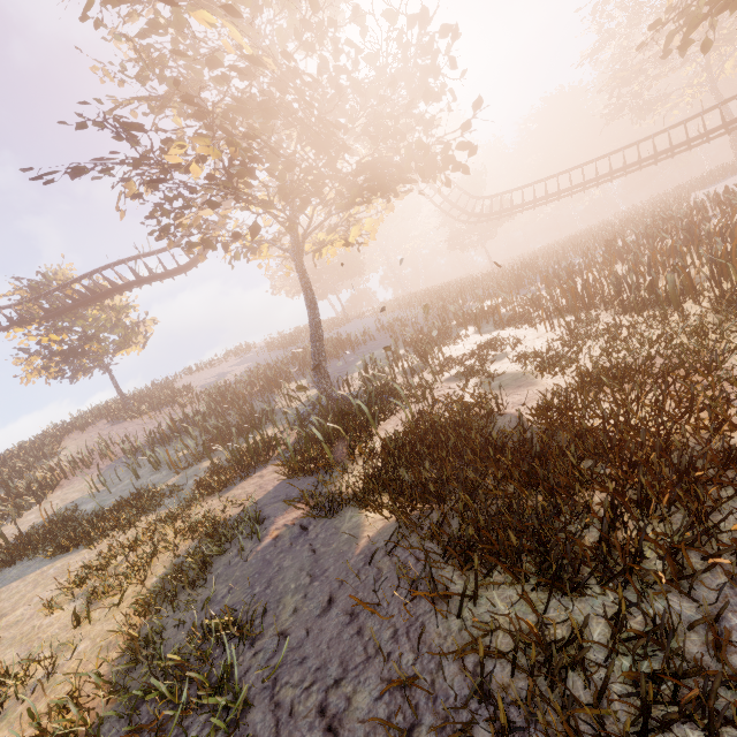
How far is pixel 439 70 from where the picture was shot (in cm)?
959

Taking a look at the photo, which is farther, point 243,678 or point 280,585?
point 280,585

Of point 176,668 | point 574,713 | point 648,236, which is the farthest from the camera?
point 648,236

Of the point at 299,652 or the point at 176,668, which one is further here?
the point at 176,668

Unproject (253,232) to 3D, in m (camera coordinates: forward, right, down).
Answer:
(10.46, -3.25, -3.87)

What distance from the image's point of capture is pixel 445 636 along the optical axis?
332 cm

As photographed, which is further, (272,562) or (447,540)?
(272,562)

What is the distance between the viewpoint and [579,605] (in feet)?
10.2

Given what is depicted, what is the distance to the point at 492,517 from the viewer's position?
13.7 ft

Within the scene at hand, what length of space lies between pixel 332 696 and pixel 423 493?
2890 mm

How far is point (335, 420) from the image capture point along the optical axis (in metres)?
11.4

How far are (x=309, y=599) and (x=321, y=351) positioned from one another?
367 inches

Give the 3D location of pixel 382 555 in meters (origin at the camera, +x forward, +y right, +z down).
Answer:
(4.78, 0.19, 2.43)

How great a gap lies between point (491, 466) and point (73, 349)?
30.0 m

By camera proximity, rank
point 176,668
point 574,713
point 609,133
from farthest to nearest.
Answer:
point 609,133 > point 176,668 > point 574,713

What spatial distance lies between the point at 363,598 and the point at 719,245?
41.2ft

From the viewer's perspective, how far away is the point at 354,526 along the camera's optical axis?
18.7 feet

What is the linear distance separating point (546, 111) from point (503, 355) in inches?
3449

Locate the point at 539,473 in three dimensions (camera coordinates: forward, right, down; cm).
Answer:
(447, 208, 128)

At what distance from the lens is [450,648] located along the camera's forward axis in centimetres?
319

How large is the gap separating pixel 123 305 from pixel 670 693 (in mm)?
33821

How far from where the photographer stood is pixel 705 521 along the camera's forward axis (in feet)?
11.0

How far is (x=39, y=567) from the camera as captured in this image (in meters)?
9.86
